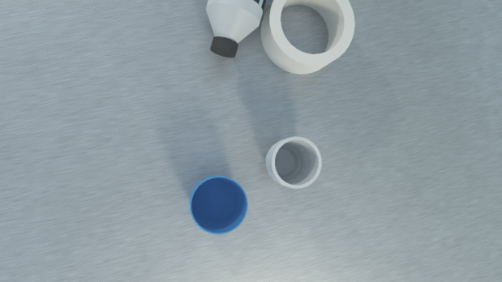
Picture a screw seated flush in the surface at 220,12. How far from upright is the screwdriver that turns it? 46 deg
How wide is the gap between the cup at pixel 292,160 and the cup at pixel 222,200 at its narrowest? 0.035 m
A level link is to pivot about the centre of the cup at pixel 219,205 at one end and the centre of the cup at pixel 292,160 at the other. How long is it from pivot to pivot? 0.094 m
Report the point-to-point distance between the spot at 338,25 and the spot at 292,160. 0.172 m
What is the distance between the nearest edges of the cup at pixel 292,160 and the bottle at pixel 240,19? 0.109 m
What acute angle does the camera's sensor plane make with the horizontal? 11 deg
